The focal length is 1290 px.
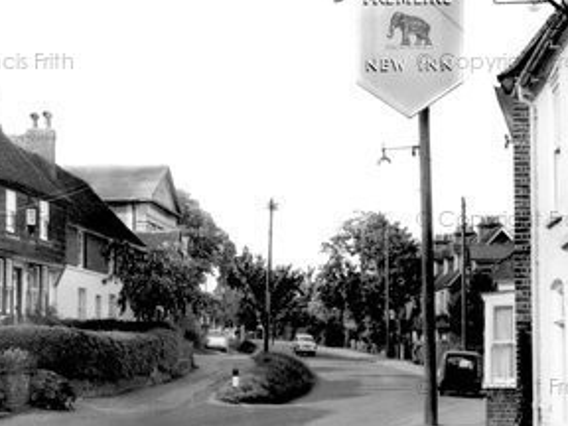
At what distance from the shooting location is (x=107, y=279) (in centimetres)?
5864

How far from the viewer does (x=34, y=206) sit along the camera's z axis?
51.8m

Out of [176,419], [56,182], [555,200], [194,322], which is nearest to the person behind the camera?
[555,200]

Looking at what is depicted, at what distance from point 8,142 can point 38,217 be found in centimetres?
405

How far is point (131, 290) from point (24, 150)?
29.8 feet

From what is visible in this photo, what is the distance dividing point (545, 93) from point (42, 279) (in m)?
37.6

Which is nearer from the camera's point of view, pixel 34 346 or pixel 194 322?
pixel 34 346

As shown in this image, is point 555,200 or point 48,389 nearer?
point 555,200

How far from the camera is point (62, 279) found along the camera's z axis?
5594 centimetres

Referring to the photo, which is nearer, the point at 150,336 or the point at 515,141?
the point at 515,141

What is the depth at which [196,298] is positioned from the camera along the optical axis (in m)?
55.5

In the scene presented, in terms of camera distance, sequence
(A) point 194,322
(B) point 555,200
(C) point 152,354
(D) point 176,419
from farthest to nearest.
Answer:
(A) point 194,322 → (C) point 152,354 → (D) point 176,419 → (B) point 555,200

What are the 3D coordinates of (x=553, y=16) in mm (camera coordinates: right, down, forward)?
(3336, -2432, 16074)

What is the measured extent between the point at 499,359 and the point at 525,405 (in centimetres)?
385

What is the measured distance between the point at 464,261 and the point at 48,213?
17.8 meters

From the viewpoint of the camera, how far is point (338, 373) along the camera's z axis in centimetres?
5917

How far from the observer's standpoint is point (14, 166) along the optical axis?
5227 centimetres

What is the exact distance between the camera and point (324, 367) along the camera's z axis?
213ft

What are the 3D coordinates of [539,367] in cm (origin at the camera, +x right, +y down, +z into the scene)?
(365, 221, 1851)

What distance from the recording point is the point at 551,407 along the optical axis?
1772 cm

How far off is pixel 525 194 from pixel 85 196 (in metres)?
45.7

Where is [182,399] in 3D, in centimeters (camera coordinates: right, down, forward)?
(-320, 587, 4074)

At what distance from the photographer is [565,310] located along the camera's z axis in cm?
1667
